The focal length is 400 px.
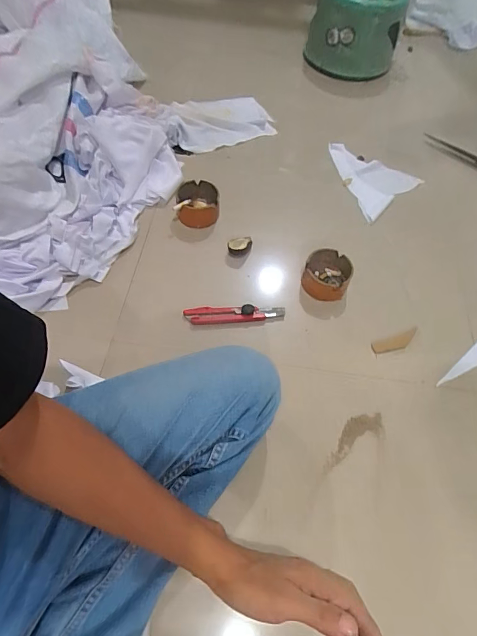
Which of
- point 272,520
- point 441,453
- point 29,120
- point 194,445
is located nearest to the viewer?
point 194,445

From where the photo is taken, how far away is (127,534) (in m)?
0.373

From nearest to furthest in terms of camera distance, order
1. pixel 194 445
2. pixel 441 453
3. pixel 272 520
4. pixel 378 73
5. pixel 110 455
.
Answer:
pixel 110 455, pixel 194 445, pixel 272 520, pixel 441 453, pixel 378 73

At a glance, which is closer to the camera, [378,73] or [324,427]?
[324,427]

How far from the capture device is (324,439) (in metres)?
0.583

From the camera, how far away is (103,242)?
2.431ft

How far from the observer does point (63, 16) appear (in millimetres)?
954

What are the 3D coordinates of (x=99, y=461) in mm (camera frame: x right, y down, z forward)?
(-129, 134, 371)

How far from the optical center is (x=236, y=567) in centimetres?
35.6

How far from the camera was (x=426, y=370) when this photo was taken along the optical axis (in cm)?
65.4

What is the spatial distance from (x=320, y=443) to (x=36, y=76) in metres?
0.887

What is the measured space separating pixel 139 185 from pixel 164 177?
2.34 inches

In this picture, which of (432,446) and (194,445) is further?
(432,446)

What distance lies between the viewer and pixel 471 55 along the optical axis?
4.555ft

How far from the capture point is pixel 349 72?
115.0 centimetres

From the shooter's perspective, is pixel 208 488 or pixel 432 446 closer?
pixel 208 488

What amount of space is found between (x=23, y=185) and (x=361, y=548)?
2.505 feet

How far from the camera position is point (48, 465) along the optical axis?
36.1 centimetres

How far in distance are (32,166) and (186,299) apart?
35.3cm

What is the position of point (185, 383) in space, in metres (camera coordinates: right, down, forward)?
(-0.063, 0.078, 0.478)

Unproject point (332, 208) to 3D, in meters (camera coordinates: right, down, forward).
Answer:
(0.204, -0.236, 0.876)

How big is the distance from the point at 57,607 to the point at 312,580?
0.264m

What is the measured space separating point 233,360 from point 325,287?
28.1cm
